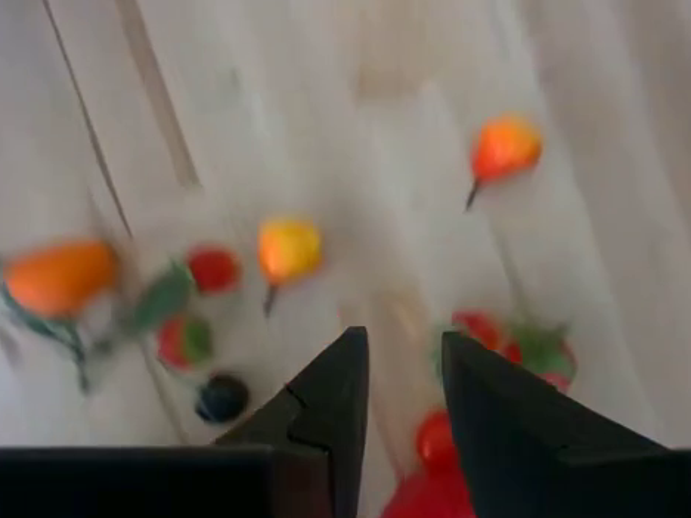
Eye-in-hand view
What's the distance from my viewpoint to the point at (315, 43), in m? 0.239 m
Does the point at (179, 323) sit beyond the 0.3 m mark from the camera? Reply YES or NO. NO
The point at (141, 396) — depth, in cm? 25.1 cm
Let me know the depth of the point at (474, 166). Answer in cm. 23.3 cm
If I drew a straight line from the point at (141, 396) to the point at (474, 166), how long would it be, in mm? 207 mm
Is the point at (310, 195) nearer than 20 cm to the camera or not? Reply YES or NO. NO
